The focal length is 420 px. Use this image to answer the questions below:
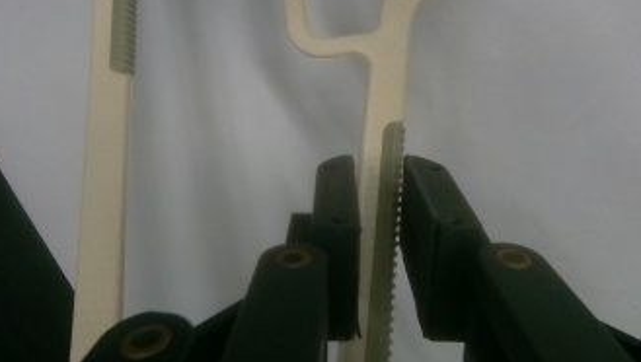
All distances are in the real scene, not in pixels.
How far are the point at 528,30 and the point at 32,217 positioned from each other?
190 mm

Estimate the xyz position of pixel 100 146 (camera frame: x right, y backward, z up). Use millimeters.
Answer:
(-50, -98, 8)

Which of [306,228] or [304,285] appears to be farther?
[306,228]

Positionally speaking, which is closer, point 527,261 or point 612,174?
point 527,261

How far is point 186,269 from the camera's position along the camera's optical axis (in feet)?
0.484

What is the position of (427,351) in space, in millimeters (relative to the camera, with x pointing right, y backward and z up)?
(36, -143, -57)

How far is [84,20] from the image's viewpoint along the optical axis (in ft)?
0.507

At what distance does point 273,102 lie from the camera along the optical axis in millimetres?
151

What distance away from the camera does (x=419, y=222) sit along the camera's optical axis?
8.1 centimetres

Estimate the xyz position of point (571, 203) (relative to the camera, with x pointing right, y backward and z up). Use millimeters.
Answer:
(89, -146, -8)

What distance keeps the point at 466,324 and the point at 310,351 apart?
0.034 meters

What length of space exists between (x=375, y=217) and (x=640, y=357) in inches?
1.98

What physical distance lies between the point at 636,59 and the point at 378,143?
123mm

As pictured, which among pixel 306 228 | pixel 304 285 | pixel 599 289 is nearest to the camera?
pixel 304 285

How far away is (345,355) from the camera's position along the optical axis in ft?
0.288

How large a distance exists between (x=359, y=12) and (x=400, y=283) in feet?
0.318

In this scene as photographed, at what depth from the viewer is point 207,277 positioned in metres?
0.147

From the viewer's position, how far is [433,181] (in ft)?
0.285

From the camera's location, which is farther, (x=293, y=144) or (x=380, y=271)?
(x=293, y=144)

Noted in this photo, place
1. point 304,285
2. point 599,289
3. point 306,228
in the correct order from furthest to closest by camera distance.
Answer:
point 599,289 > point 306,228 > point 304,285

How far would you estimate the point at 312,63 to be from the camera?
0.151 metres

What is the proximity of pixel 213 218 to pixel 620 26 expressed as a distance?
165mm

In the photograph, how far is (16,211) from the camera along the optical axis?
0.493 ft
